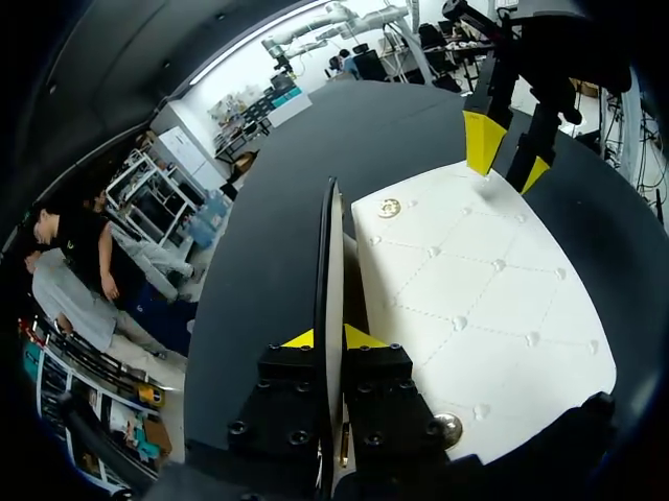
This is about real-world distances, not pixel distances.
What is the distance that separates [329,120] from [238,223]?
19.71 inches

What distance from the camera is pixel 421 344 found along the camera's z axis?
4.00 inches

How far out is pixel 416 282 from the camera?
126 millimetres

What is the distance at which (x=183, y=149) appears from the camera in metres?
3.813

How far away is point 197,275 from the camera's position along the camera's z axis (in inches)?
104.09

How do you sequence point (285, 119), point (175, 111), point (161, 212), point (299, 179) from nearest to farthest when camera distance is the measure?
point (299, 179) < point (285, 119) < point (161, 212) < point (175, 111)

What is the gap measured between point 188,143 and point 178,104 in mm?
1291

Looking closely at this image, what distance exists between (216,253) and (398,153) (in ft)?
1.431

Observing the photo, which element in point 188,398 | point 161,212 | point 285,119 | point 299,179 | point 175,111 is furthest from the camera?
point 175,111

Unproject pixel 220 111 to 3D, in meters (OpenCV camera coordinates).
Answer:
(-2.840, -3.433, 4.181)

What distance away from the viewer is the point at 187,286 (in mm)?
2599

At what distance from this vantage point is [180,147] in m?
3.740

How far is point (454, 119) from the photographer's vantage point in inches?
12.61

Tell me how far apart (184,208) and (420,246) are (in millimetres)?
4526

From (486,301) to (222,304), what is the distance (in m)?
0.356

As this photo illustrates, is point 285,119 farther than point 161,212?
No

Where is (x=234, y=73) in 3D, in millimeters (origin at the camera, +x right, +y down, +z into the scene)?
(-2372, -4185, 3622)

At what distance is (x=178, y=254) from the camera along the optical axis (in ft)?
10.436

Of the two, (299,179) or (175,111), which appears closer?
(299,179)

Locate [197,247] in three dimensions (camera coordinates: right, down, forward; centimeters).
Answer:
(-242.7, -1.9, 338.4)

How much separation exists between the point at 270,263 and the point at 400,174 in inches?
9.11

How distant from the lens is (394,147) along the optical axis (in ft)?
1.152

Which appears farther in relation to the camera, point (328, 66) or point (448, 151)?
point (328, 66)
